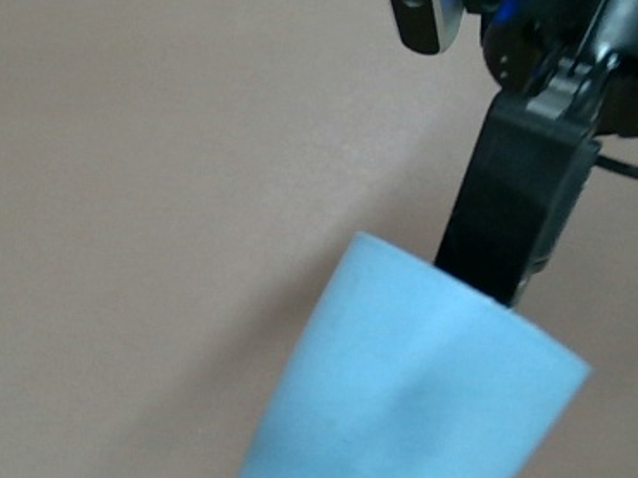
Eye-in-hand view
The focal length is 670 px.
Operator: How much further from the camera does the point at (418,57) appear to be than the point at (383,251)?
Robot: about 0.465 meters
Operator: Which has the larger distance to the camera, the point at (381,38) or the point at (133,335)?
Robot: the point at (381,38)
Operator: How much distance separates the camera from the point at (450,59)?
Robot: about 0.639 meters
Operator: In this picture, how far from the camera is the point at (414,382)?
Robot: about 0.162 meters
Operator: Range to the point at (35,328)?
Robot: about 0.529 meters
